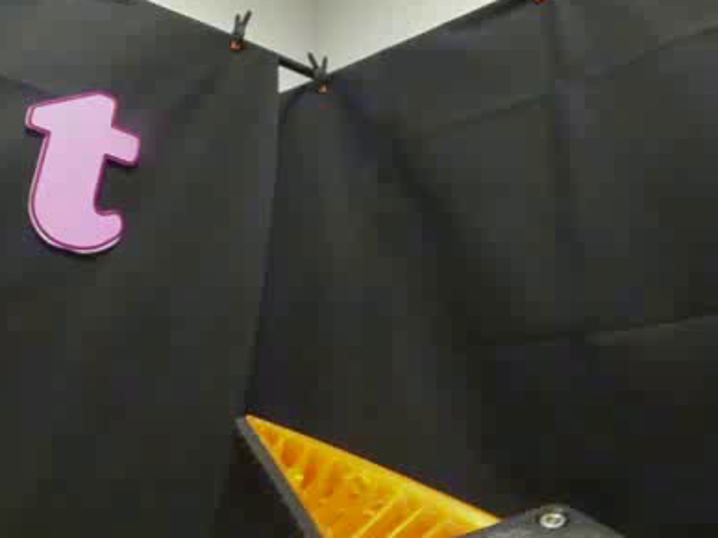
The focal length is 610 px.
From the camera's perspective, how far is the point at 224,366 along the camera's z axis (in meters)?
0.914

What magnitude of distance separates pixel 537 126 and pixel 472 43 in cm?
21.4

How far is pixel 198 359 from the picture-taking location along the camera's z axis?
88.2cm

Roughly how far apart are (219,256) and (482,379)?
0.451 metres

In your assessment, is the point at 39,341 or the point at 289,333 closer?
the point at 39,341

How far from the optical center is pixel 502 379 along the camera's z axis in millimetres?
763

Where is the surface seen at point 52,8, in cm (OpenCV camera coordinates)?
(-43.4, -45.9, 76.4)

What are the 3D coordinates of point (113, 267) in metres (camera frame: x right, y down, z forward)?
(-0.340, -0.002, 0.801)

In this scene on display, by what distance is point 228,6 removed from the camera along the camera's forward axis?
6.091 feet

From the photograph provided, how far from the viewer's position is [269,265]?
3.483 feet

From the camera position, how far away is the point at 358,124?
3.437ft

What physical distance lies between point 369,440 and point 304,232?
0.417 meters

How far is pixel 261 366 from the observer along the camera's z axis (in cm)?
100.9

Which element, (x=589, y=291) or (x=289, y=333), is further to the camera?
(x=289, y=333)

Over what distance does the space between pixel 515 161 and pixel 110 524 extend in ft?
2.642

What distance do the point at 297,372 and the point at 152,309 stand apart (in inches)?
10.44

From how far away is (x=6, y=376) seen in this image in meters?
0.687

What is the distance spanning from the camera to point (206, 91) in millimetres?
954

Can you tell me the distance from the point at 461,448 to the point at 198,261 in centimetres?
49.6

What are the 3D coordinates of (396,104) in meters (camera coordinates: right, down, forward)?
(0.078, -0.302, 1.002)
